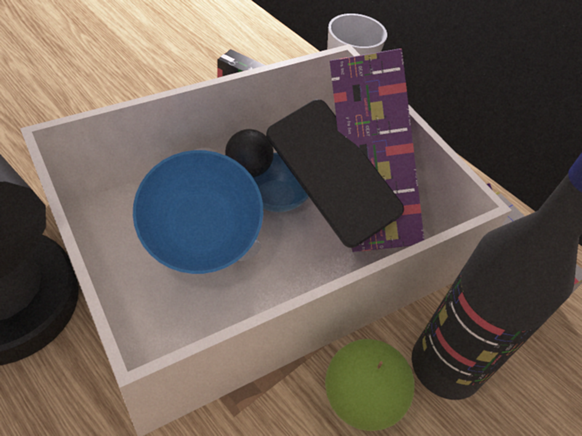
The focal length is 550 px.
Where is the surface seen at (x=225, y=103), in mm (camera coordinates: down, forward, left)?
(-137, 658, 78)

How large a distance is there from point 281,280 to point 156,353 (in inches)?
6.02

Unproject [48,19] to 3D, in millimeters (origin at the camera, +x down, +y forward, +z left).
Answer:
(-314, 870, 383)

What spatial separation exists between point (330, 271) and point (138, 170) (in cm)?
26.1

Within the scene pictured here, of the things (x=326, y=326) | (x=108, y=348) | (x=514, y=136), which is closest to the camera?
(x=108, y=348)

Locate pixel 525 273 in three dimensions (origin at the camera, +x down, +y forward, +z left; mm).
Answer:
(40, 395, -168)

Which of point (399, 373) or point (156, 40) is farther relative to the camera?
point (156, 40)

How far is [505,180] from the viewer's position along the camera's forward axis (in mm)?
1108

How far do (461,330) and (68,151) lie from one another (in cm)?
43.7

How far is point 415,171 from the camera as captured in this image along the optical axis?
1.864ft

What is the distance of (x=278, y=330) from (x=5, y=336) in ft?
0.830

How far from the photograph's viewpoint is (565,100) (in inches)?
36.74

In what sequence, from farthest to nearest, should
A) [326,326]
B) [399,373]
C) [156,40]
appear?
[156,40], [326,326], [399,373]

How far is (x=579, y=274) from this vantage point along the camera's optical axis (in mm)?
579

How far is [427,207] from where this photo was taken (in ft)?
2.164

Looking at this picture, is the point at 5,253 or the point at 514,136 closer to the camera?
the point at 5,253

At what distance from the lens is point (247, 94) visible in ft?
2.182

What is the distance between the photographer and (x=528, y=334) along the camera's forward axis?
44.2 centimetres

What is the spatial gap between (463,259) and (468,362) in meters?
0.137

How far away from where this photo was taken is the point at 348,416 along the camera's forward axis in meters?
0.483

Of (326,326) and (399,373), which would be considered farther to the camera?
(326,326)

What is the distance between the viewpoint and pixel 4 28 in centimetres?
84.3

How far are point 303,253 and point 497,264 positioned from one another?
0.879ft
